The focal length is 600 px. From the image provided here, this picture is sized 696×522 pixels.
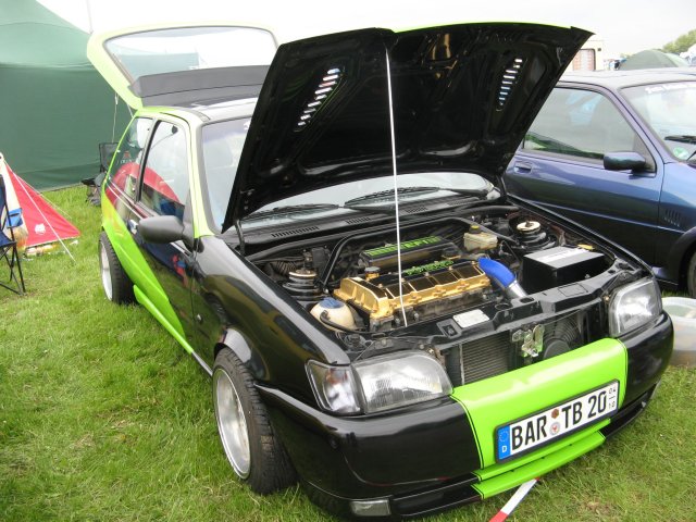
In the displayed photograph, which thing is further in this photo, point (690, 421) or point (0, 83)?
point (0, 83)

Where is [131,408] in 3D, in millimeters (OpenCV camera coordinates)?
(-1185, 805, 3289)

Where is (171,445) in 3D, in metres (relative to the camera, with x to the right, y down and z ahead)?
(-0.85, 0.89, 2.91)

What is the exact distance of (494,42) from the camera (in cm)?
263

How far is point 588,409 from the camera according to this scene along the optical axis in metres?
2.20

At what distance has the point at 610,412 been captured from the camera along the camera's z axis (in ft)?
7.49

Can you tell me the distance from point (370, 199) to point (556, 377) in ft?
4.49

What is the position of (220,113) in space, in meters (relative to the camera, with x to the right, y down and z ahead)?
(-0.69, -0.79, 3.24)

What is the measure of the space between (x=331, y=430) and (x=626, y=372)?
118cm

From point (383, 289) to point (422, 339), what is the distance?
0.45 meters

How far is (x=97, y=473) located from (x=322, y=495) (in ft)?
4.13

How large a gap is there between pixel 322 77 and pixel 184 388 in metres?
1.93

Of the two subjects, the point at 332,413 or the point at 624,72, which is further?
the point at 624,72

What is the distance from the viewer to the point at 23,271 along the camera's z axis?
6023mm

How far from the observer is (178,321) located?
10.6 ft

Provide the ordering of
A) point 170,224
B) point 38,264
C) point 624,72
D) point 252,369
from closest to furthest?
point 252,369, point 170,224, point 624,72, point 38,264

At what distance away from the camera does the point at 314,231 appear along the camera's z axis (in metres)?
2.86

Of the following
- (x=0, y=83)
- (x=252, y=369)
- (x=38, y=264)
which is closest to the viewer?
(x=252, y=369)

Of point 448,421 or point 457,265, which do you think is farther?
point 457,265

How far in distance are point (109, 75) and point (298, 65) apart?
93.4 inches

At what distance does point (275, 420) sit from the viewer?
220 cm

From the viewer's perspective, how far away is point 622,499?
2342 mm

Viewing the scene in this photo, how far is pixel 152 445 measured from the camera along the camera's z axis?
2930mm
